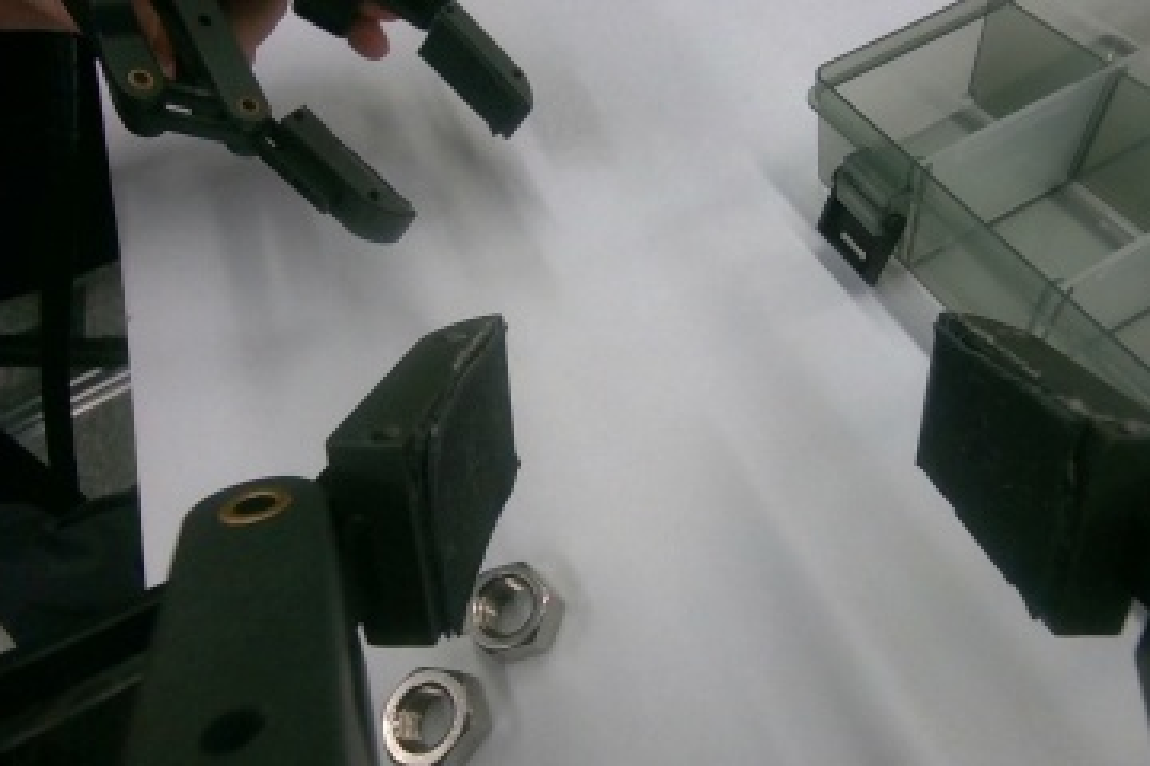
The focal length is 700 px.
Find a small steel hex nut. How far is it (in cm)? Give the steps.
Location: (519, 604)
Edges: (479, 645), (543, 582)
Size in pixels = √((543 − 479)² + (645 − 582)²) = 90 px
Physical size ≈ 2.0 cm
Distance = focal length × physical size ÷ size in pixels = 700 × 2.0 ÷ 90 = 15.6 cm
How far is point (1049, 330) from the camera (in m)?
0.159
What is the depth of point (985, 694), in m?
0.151
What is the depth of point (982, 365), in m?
0.089
